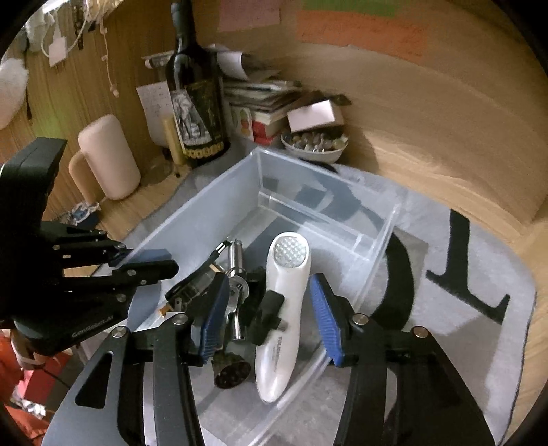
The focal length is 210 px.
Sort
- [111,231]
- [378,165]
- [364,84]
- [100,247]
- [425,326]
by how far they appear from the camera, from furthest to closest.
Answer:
[378,165] > [111,231] > [364,84] > [425,326] > [100,247]

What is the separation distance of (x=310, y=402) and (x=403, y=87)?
0.40 metres

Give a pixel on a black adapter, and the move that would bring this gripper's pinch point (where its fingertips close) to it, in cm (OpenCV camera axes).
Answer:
(269, 317), offset (-0.1, 3.1, 2.0)

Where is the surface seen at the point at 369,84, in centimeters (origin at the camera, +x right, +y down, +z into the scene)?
(15.6, -22.4, 24.6)

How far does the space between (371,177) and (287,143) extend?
0.459 ft

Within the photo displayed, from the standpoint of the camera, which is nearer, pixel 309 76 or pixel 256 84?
pixel 256 84

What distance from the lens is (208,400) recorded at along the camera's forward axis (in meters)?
0.13

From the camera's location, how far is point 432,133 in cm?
23.3

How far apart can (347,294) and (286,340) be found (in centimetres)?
8.1

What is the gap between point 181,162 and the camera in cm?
37.2

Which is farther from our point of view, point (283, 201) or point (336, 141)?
point (336, 141)

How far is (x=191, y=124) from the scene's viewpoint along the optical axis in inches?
9.86

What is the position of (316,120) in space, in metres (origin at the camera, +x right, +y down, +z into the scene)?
(0.069, -0.156, 0.274)

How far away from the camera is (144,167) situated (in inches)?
15.16

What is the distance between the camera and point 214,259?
21.4 centimetres

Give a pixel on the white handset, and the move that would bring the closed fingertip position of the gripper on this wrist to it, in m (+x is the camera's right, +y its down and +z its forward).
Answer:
(287, 304), offset (0.014, 0.023, 0.029)

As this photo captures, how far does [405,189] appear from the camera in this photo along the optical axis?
0.28 meters

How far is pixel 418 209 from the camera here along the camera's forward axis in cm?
25.0

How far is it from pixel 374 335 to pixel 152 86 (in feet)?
1.46
